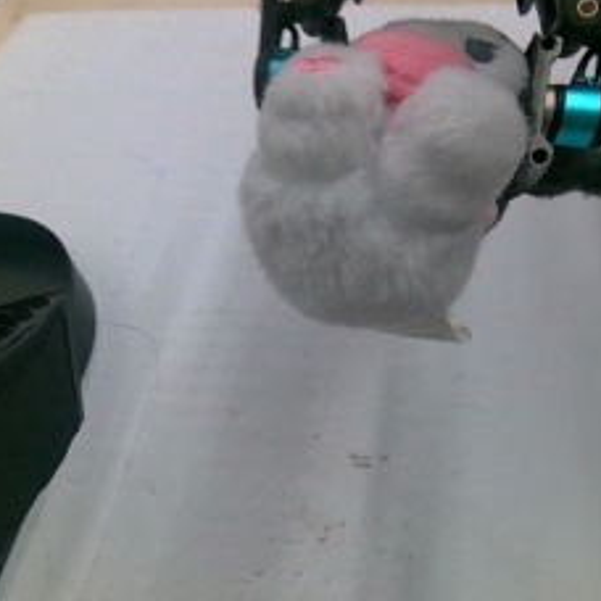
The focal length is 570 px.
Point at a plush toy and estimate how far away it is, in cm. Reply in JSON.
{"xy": [388, 159], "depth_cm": 9.3}
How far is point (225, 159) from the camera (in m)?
0.368
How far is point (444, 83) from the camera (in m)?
0.094
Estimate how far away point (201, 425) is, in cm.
25.9
